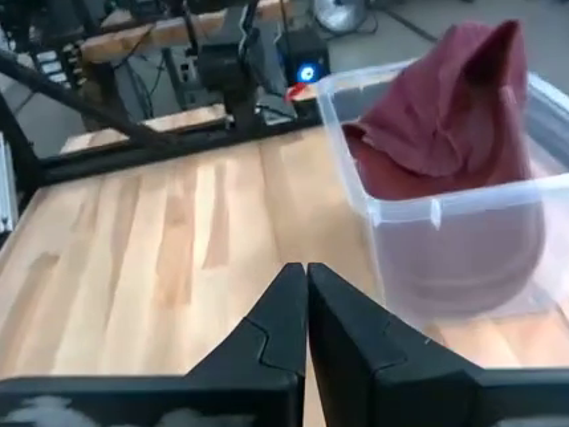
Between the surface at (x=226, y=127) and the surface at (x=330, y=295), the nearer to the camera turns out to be the surface at (x=330, y=295).
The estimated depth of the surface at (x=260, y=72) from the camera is 66 cm.
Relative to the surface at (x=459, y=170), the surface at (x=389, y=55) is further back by 294 cm.
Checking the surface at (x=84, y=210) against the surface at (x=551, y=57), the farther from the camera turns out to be the surface at (x=551, y=57).
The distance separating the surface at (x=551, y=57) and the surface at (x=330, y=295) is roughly 349 cm.
